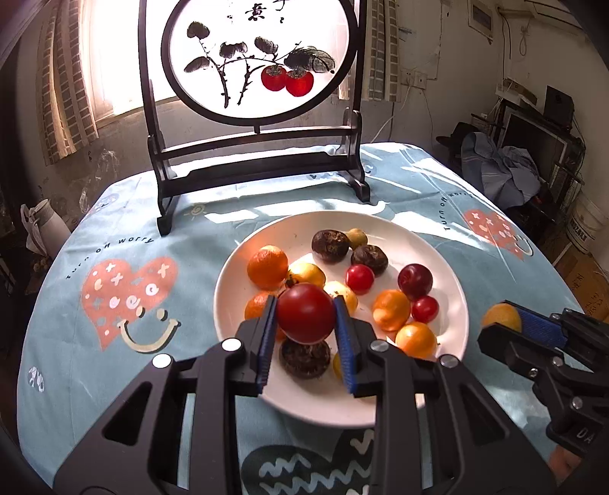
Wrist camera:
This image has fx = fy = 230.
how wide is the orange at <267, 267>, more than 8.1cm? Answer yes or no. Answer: No.
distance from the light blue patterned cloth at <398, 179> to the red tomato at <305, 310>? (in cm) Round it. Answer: approx 42cm
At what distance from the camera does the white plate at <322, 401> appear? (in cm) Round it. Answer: 15cm, roughly.
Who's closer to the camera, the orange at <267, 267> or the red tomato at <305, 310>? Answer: It looks like the red tomato is nearer.
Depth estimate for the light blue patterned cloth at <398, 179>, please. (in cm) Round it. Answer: That's 44cm.
